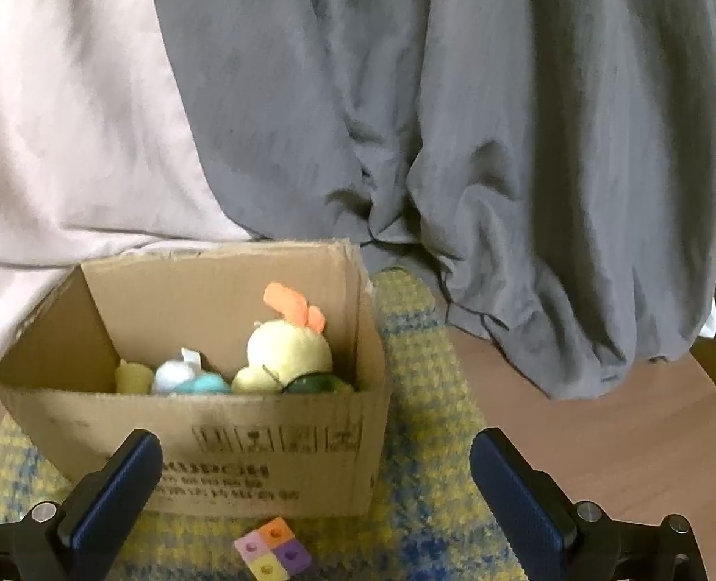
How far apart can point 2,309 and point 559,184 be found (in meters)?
0.68

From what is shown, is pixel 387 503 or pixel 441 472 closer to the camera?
pixel 387 503

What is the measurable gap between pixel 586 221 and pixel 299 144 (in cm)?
27.8

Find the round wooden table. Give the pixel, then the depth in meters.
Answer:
[615,454], 0.283 meters

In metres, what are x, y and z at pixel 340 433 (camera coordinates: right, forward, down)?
(-0.008, 0.166, 0.066)

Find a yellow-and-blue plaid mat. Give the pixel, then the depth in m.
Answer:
(420, 576), 0.200 m

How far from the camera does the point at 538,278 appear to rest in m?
0.41

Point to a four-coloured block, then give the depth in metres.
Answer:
(272, 553), 0.196 metres

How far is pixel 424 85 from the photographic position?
0.29m

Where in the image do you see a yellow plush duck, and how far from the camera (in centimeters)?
(289,351), 25.6 centimeters

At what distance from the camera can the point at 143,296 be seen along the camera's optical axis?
0.895 ft

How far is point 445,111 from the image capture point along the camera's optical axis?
0.29 meters

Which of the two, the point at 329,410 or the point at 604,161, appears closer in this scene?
the point at 329,410

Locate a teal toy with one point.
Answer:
(204, 384)

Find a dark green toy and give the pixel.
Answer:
(316, 384)

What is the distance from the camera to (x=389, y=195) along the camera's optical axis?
1.354ft

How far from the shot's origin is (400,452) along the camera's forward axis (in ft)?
0.95

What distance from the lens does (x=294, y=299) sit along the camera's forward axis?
0.27 meters

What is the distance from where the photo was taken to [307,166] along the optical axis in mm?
358

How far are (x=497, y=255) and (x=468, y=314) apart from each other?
7.9 centimetres

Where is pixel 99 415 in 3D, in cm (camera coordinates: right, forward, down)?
(-12.7, 14.6, 6.0)

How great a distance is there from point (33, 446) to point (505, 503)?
41.1 cm

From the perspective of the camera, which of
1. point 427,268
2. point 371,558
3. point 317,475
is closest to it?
point 317,475
